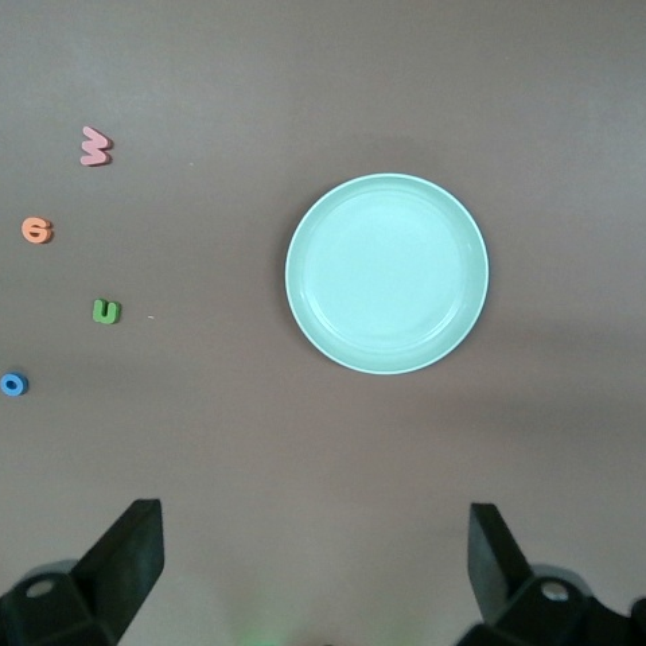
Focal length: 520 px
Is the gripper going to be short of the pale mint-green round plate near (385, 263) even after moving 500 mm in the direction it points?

No.

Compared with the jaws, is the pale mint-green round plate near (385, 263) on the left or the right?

Right.

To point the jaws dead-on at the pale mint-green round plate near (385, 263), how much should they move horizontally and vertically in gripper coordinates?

45 mm to the right, then 80 mm up.

